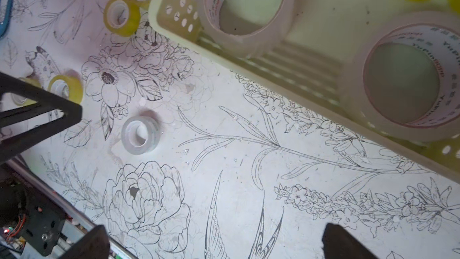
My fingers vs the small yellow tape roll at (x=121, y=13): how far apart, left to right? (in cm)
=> Left 13.4cm
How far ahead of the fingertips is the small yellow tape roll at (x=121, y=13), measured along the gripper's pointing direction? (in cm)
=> 26.9cm
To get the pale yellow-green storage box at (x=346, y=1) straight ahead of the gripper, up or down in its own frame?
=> Up
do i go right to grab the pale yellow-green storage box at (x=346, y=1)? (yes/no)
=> Yes
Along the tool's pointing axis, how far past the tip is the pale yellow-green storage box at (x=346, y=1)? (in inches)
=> 7.7in
